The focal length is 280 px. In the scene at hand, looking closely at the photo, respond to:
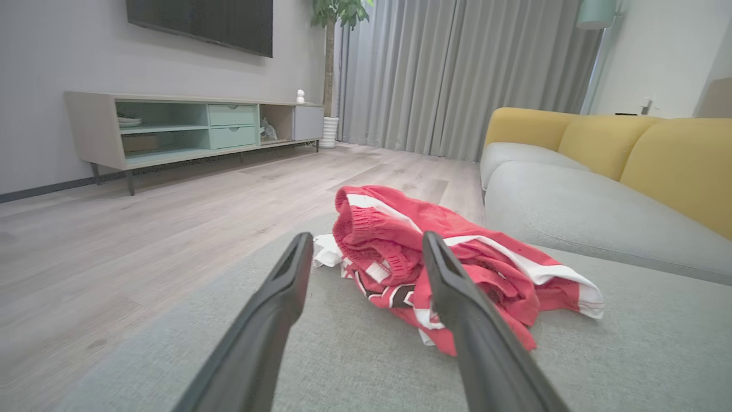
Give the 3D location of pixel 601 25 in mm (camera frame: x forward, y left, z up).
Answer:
(2370, -2118, 1737)

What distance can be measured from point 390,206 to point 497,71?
3.637 metres

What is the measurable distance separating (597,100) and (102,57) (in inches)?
151.50

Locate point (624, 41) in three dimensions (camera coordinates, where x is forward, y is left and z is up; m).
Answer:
(2.243, -2.210, 1.515)

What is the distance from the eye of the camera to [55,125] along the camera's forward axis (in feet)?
4.340

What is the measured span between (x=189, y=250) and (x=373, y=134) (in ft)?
10.431

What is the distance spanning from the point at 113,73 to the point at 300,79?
1846mm

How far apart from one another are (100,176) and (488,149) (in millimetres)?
2747

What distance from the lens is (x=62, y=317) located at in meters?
0.689

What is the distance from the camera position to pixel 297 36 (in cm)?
282.7

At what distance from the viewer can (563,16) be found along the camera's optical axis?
279.7 centimetres

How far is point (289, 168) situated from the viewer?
2.298m

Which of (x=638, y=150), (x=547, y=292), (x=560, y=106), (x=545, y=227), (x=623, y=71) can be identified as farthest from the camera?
(x=560, y=106)

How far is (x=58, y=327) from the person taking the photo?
0.660 metres

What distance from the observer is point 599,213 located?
2.270ft

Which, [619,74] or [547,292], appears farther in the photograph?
[619,74]

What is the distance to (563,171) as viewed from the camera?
3.984ft

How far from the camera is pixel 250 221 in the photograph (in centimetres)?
131.2

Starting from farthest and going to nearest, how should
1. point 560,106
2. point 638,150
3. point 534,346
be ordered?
point 560,106 > point 638,150 > point 534,346

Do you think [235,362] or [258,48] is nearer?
[235,362]

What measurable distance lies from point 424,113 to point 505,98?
3.106 feet

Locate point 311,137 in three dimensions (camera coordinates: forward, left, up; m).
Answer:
(2.852, 0.553, 0.834)
